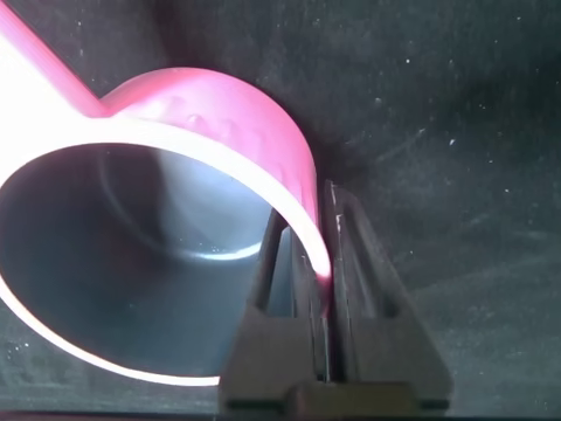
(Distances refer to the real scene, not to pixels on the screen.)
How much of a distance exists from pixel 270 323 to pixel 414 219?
0.312 ft

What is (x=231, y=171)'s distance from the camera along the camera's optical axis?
2.57 inches

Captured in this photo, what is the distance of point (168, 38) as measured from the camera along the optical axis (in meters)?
0.110

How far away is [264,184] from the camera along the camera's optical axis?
0.066m

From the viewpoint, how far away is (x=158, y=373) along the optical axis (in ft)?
0.334

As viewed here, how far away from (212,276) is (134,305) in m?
0.026

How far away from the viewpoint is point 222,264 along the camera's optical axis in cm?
13.0

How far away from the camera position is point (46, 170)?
0.090 m

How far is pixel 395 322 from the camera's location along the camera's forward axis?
67mm

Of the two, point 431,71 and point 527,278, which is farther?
point 527,278

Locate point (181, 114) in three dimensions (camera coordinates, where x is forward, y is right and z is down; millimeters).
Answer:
(69, -18, -17)

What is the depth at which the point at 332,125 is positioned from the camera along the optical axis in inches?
4.86

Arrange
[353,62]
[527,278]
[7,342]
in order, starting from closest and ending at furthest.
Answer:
[353,62] < [527,278] < [7,342]

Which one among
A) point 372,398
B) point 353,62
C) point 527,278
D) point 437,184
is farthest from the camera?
point 527,278

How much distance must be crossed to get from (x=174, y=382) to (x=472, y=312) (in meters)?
0.136

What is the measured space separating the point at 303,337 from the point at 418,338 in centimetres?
2.0

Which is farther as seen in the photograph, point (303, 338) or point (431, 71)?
point (431, 71)

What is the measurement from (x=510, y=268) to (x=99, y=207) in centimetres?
15.7

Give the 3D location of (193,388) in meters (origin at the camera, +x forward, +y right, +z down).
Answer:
(0.223, -0.051, 0.105)

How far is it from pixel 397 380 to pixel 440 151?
9.0cm

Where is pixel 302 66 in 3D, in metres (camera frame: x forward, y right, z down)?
(0.113, 0.007, -0.043)

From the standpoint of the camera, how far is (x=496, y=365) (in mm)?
195

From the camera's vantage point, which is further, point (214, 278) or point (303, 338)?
point (214, 278)
